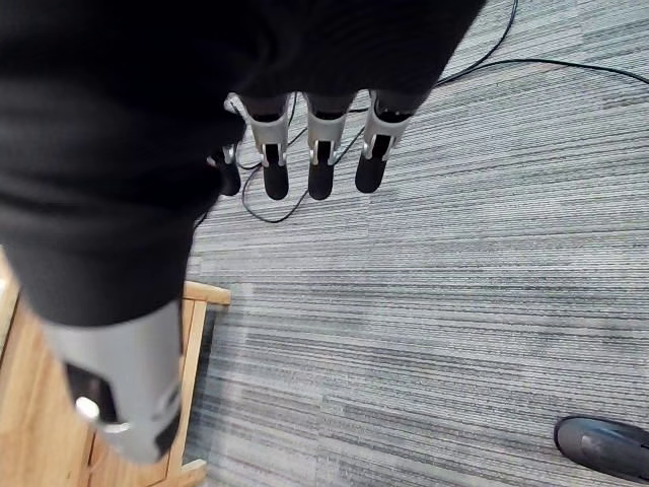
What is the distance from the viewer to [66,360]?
0.055 metres

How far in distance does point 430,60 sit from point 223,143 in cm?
5.0

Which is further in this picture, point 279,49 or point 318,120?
point 318,120

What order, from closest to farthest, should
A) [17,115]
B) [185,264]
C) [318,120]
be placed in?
[17,115]
[185,264]
[318,120]

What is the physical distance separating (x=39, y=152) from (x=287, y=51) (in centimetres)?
4.3

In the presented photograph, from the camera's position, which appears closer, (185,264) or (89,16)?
(89,16)

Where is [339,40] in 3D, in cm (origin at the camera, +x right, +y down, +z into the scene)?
(0.4, -4.2, 6.0)

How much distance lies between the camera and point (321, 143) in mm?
159

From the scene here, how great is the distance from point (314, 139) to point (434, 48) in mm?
96

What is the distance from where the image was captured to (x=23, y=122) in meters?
0.037

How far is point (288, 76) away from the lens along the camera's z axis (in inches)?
2.74

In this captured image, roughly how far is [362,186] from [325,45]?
131 mm

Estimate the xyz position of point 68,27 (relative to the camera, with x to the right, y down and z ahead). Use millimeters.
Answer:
(-31, -29, 39)

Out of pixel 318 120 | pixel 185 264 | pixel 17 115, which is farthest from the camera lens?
pixel 318 120

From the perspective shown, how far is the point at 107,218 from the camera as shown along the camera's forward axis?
1.73 inches

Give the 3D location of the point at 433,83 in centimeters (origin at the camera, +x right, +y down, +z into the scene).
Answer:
(2.9, -4.5, 8.0)

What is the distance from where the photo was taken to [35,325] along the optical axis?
309 millimetres

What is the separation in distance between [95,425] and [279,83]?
0.269ft

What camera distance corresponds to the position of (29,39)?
3.8 centimetres

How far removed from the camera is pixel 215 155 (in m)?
0.066

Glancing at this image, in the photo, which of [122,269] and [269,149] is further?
[269,149]

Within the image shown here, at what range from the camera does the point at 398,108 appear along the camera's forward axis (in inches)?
4.31
